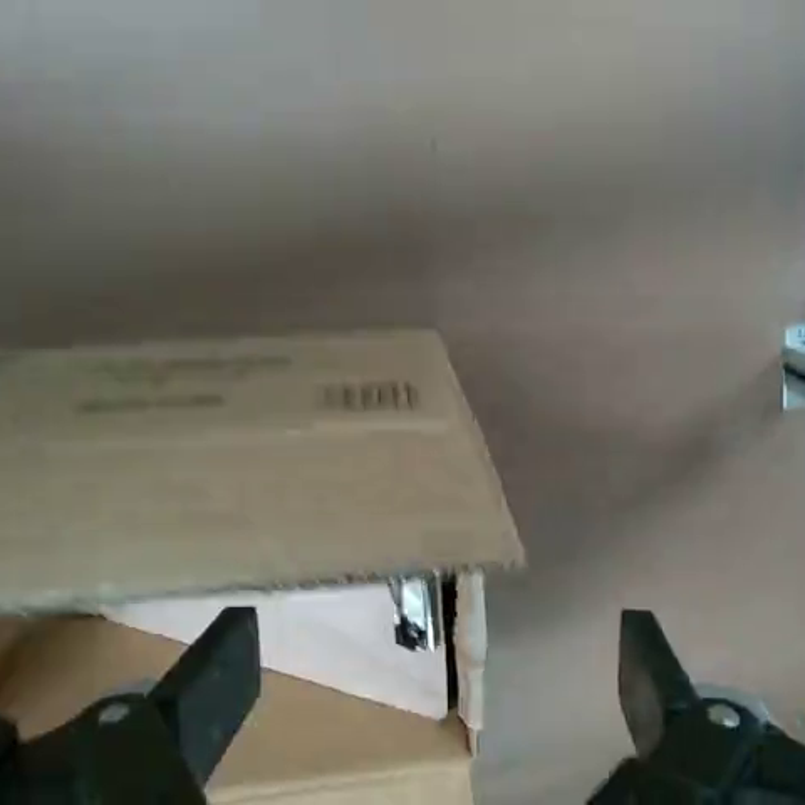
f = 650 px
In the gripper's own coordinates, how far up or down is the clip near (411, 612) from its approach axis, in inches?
In the gripper's own frame, the vertical correction needed to align with the clip near (411, 612) is 4.3 in down.
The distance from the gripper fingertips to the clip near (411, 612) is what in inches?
From the end effector fingertips to the clip near (411, 612) it is 10.7 in.
